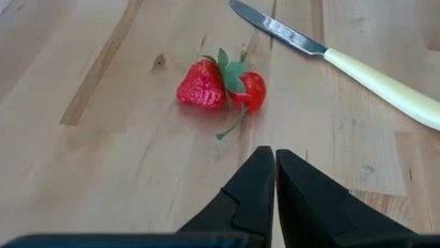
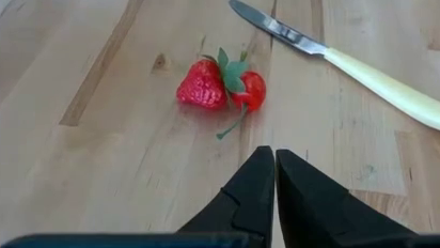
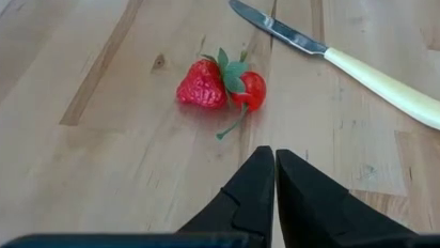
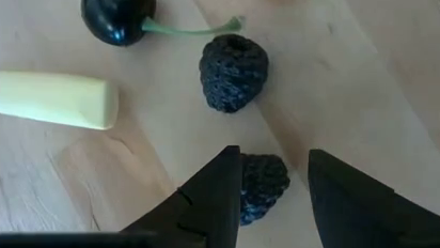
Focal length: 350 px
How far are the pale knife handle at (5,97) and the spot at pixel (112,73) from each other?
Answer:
Looks like 4.2 cm.
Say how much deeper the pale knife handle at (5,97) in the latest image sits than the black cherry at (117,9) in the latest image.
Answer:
by 2.2 cm
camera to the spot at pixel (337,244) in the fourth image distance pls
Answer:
The spot at pixel (337,244) in the fourth image sits about 8.2 cm away.
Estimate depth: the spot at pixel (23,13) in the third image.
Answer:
29.8 cm.
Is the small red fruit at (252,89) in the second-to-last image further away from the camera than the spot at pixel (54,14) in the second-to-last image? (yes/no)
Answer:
No.
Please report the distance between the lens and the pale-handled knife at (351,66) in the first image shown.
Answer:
25.1 cm from the camera.
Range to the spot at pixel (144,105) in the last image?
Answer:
The depth is 13.6 cm.
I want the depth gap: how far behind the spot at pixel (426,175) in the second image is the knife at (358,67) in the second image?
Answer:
Approximately 4.4 cm.
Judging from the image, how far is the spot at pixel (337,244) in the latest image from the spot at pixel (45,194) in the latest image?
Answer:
My estimate is 12.2 cm.
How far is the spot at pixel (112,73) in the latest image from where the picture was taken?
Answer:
Somewhere near 13.8 cm.
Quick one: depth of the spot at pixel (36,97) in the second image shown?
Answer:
The spot at pixel (36,97) in the second image shown sits about 24.1 cm away.
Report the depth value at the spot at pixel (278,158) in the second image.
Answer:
It's about 9.7 cm away.
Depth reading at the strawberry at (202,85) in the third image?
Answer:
22.1 cm, roughly.
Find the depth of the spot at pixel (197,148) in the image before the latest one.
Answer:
Somewhere near 21.7 cm.
